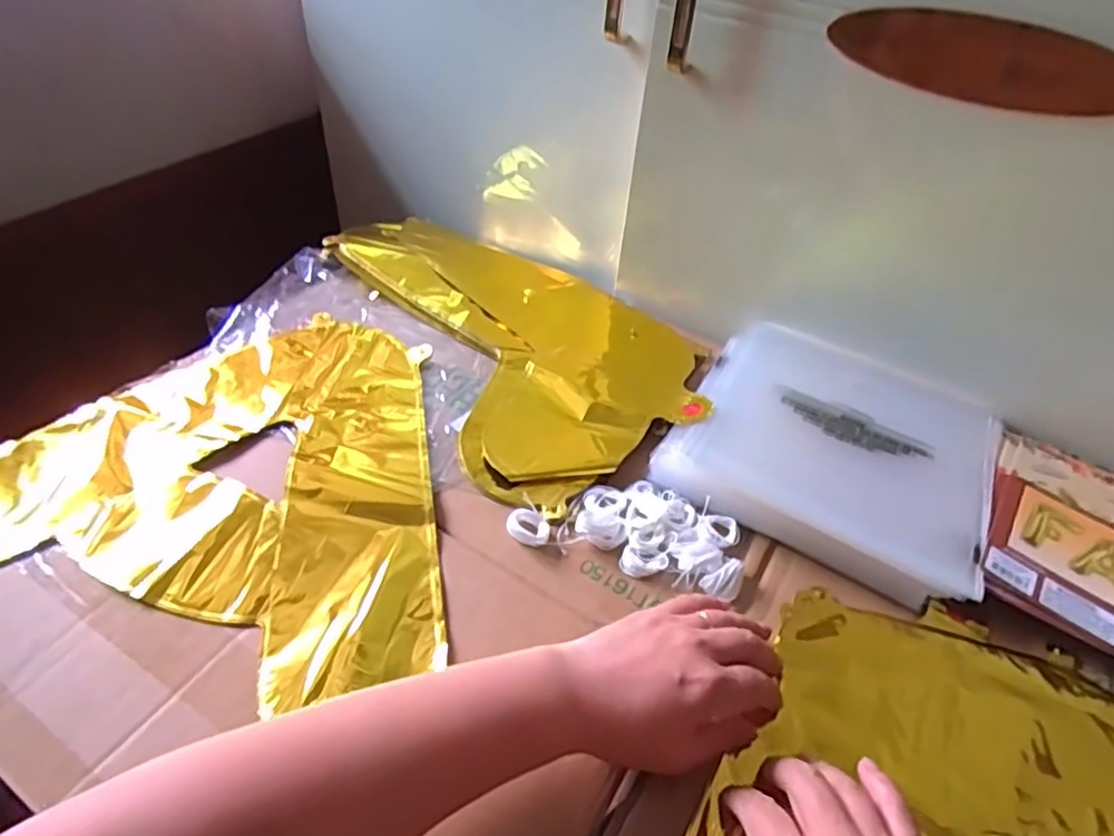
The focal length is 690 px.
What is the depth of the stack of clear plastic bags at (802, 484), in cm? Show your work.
Edges: (662, 440), (982, 597)
Real span ≈ 27.9 cm
Span in the image = √((982 − 662)² + (597 − 440)²) = 356 px
Distance from the camera = focal length × real span ÷ span in the image = 690 × 27.9 ÷ 356 = 54.1 cm
